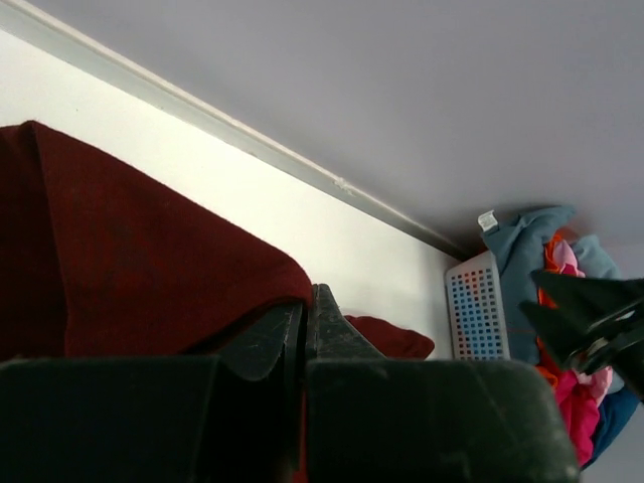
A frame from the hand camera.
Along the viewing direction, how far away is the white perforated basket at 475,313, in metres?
0.635 metres
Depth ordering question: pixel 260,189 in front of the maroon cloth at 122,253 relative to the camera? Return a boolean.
False
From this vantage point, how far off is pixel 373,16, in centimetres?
28.9 centimetres
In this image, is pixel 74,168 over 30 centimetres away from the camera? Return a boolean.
False
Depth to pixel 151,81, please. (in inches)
13.7 inches
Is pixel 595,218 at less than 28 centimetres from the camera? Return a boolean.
False
